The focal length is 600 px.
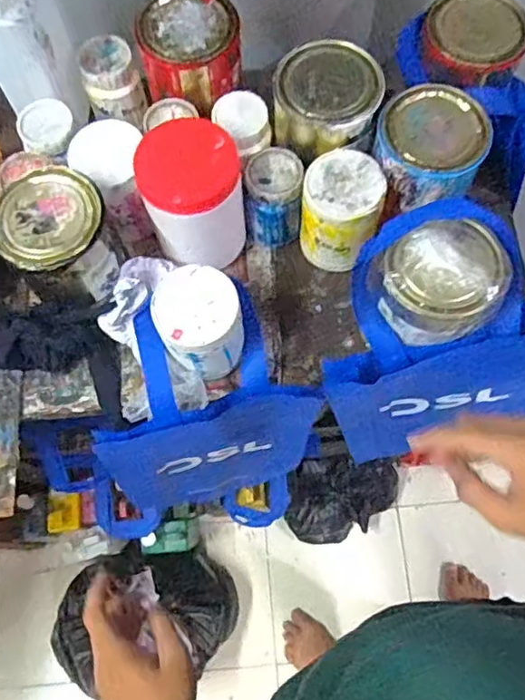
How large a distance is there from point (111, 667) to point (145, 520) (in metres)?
0.703

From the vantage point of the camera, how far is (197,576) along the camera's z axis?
1.267 metres

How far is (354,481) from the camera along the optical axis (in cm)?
131.3

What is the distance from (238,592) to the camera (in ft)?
4.344

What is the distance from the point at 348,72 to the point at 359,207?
0.143m

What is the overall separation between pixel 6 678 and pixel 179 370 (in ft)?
3.549

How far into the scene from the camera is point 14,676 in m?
1.290

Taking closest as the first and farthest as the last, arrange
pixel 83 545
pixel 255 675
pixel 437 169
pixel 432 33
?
1. pixel 437 169
2. pixel 432 33
3. pixel 83 545
4. pixel 255 675

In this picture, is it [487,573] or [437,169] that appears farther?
[487,573]

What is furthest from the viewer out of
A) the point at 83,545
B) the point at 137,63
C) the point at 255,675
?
the point at 255,675

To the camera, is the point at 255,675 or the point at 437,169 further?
the point at 255,675

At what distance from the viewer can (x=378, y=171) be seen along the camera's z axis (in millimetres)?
604

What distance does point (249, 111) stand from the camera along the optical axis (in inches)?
25.66

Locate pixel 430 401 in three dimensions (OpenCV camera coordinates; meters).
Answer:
(0.198, 0.061, 0.704)

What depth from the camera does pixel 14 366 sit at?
66.2 centimetres

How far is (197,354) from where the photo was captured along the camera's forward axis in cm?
57.0

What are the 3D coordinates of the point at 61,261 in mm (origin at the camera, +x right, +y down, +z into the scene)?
(-186, -82, 557)

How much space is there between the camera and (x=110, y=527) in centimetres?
115.6

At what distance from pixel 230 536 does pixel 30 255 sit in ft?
3.129

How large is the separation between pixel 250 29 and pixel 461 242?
0.467 meters

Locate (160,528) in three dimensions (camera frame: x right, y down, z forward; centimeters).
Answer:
(-20.1, 35.3, 117.5)

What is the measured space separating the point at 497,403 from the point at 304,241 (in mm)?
295
